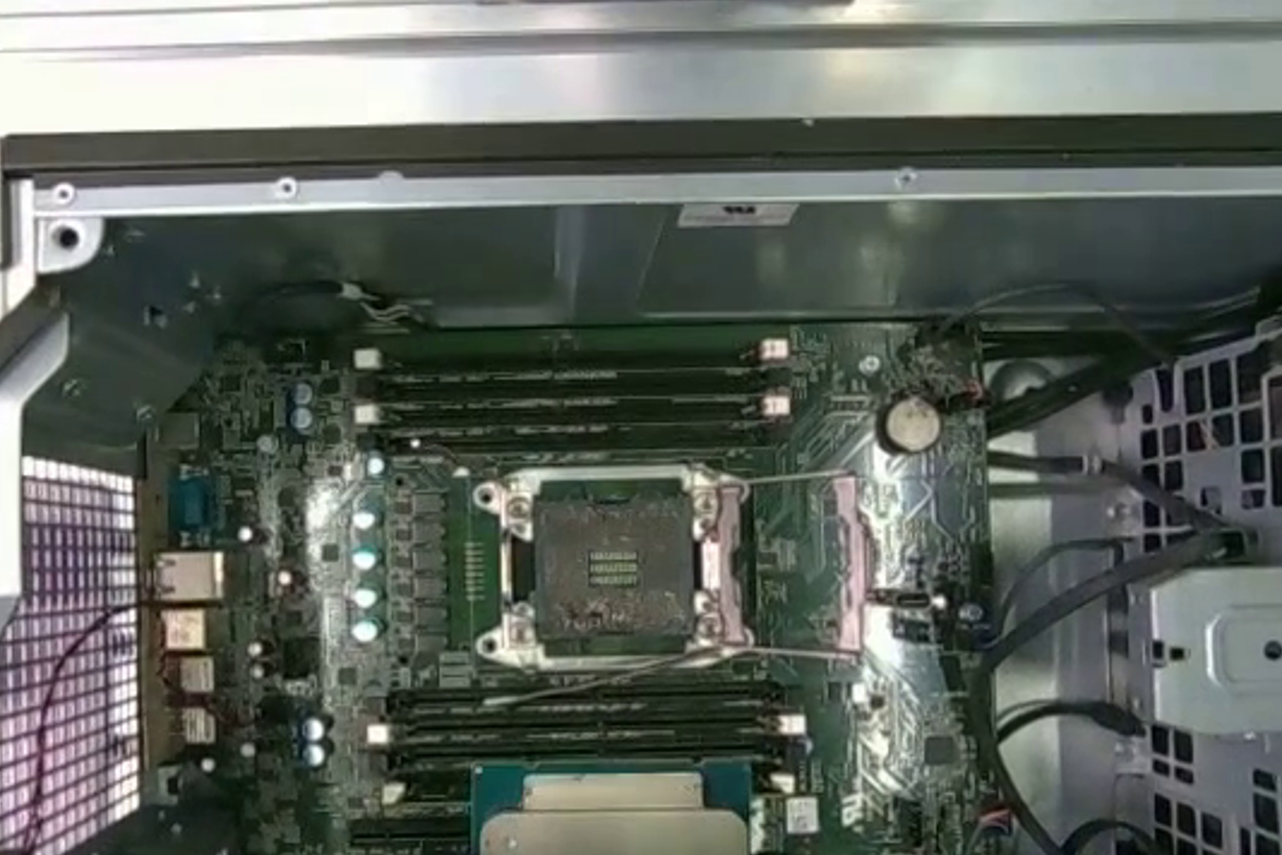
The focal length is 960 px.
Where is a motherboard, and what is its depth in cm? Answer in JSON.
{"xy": [454, 551], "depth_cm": 35.8}
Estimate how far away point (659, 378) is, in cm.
35.9
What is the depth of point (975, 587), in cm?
35.9
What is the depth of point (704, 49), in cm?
38.8
